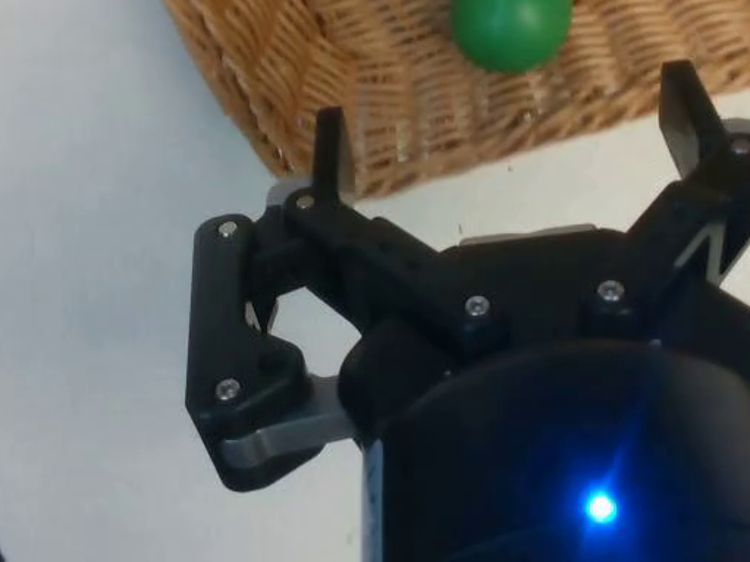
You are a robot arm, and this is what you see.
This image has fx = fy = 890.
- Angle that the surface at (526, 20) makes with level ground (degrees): 15
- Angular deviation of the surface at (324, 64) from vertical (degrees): 33
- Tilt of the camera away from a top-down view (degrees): 40
